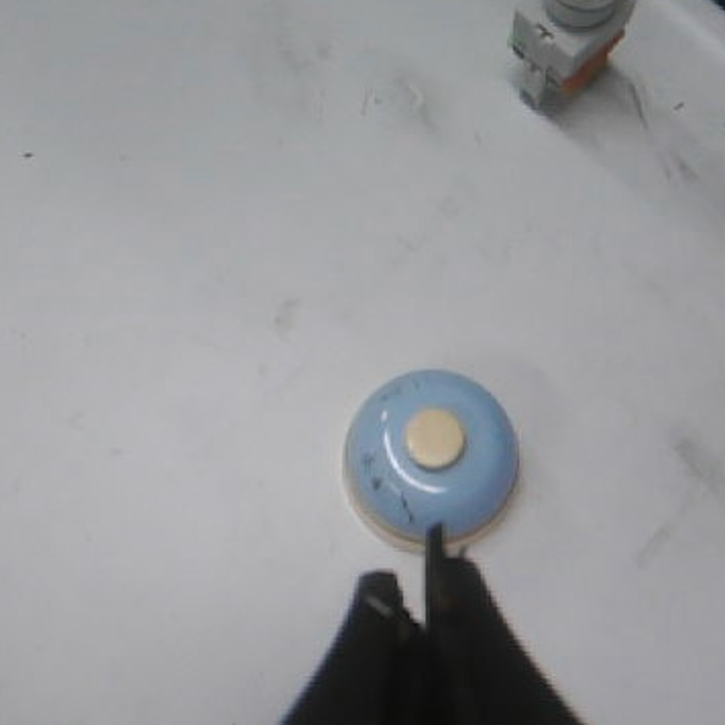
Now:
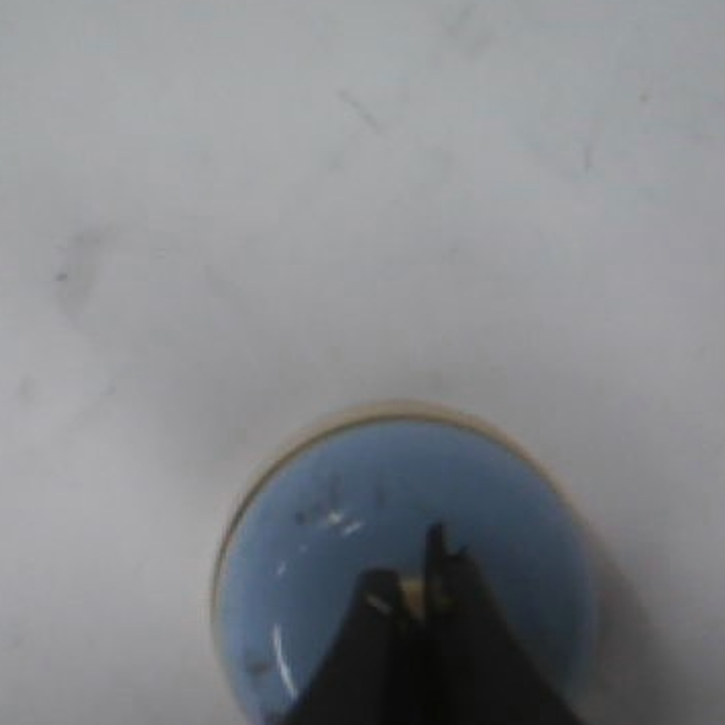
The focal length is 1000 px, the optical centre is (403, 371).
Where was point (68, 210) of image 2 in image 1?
[269, 294]
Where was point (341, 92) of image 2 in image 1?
[386, 238]
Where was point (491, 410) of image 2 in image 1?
[467, 369]
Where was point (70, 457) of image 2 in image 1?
[273, 400]
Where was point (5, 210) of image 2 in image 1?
[242, 296]
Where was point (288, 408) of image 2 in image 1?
[372, 373]
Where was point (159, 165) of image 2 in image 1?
[308, 273]
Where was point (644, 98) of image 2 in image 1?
[522, 231]
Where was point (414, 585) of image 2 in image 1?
on the gripper
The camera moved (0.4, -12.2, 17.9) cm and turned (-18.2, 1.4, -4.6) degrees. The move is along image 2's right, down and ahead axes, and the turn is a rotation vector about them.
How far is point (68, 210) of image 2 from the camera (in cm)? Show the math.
Same point in image 1: (269, 294)
Lens distortion: small
Without the rotation = (269, 294) rotated by (18.2, -1.4, 4.6) degrees = (253, -59)
Parallax in y = -59 − 210 = -269 px
Pixels from centre = -59 − 371 = -430 px
Depth = (focal length × move down − pixels from centre × move ahead) / parallax = (1000 × (-12.2) − (-430) × 17.9) / (-269) = (-12200 − (-7697)) / (-269) = -4503 / (-269) = 16.7 cm
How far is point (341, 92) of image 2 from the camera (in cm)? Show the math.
Same point in image 1: (386, 238)
Lens distortion: small
Without the rotation = (386, 238) rotated by (18.2, -1.4, 4.6) degrees = (384, -114)
Parallax in y = -114 − 92 = -206 px
Pixels from centre = -114 − 371 = -485 px
Depth = (focal length × move down − pixels from centre × move ahead) / parallax = (1000 × (-12.2) − (-485) × 17.9) / (-206) = (-12200 − (-8681.5)) / (-206) = -3518.5 / (-206) = 17.1 cm
